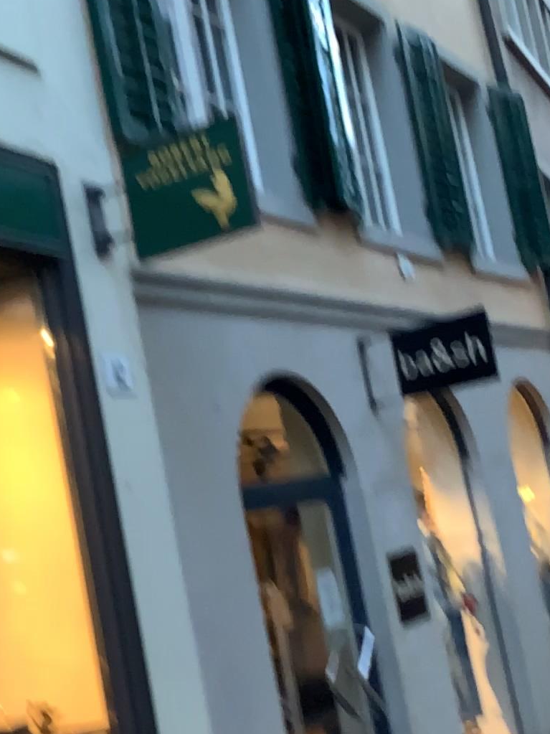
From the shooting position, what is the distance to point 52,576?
4.40 meters

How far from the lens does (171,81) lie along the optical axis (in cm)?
476

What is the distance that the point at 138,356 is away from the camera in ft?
15.7

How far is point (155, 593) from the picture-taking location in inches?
177

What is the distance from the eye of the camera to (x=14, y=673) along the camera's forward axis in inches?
173

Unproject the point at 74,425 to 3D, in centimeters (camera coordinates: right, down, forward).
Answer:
(-77, 23, 441)

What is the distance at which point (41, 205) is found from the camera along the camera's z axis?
14.4ft

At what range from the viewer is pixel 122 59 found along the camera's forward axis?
475 centimetres

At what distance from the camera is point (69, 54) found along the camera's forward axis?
476 centimetres

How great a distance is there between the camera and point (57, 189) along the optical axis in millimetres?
4496
